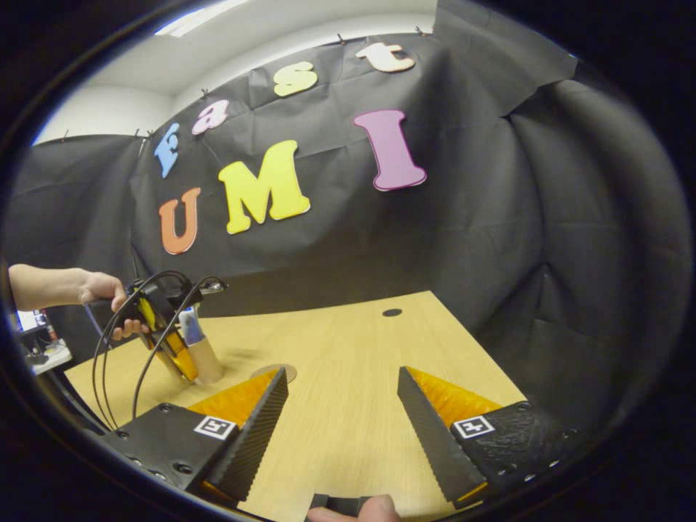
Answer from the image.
From where this photo was taken, how far away is the point at (424, 124)? 0.603 metres.
Using depth, how far is the point at (399, 346) from the point at (185, 399)? 0.458 metres.
Estimate depth: the point at (344, 436). 0.209 metres.
The point at (389, 246) vs the point at (229, 354), which is nearer the lens? The point at (229, 354).
How far away does the point at (185, 399) sit from the point where this was shot? 0.288 metres.
